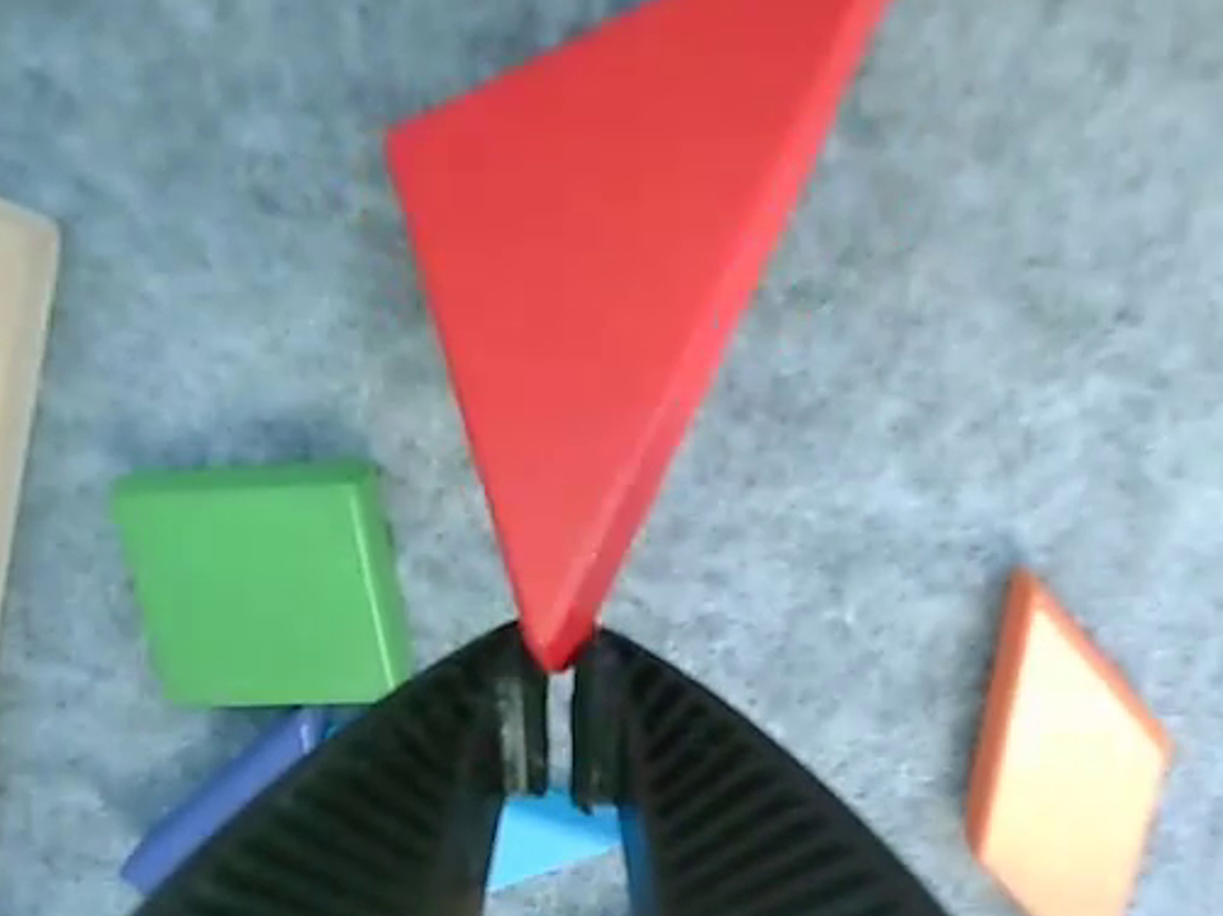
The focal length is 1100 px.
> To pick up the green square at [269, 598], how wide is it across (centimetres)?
3.6 cm
